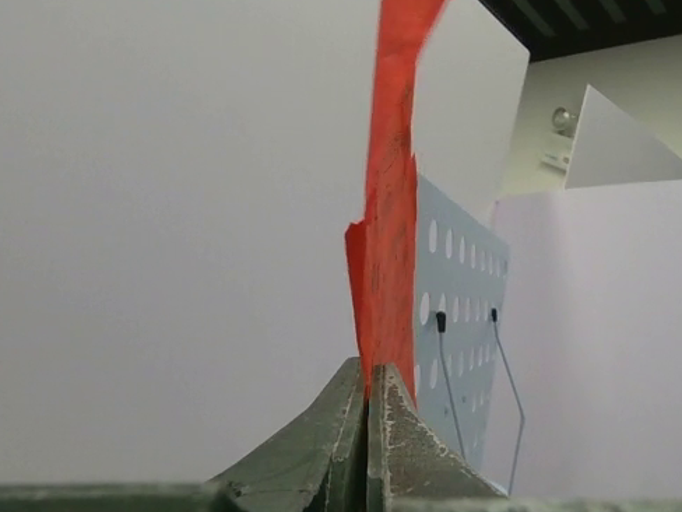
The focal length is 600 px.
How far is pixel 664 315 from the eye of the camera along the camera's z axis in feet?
2.534

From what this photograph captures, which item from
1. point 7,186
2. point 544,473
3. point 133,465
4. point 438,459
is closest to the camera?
point 438,459

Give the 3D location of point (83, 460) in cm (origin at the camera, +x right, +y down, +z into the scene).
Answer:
(-24.8, 19.8, 60.3)

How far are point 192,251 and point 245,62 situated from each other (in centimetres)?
21.1

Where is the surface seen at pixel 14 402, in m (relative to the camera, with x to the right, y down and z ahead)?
(-0.287, 0.130, 0.558)

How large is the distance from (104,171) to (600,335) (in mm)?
668

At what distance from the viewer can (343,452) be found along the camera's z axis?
0.089 m

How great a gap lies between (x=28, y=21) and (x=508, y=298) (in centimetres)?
72.0

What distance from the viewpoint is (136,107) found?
1.959 ft

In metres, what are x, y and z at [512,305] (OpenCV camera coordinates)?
(0.275, 0.079, 0.942)

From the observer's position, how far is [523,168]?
281.1 centimetres

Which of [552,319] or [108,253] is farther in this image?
[552,319]

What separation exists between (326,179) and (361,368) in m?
0.633

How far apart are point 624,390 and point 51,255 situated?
0.712m

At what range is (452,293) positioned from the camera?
424mm

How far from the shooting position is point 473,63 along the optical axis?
3.080 ft

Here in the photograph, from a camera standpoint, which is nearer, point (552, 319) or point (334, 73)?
point (334, 73)

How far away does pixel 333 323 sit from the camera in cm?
77.7

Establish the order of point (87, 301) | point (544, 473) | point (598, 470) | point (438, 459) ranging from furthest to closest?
point (544, 473)
point (598, 470)
point (87, 301)
point (438, 459)

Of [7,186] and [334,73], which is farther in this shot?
[334,73]

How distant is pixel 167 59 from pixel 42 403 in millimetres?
344

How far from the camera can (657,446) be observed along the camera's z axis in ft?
2.462

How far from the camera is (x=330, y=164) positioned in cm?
75.7
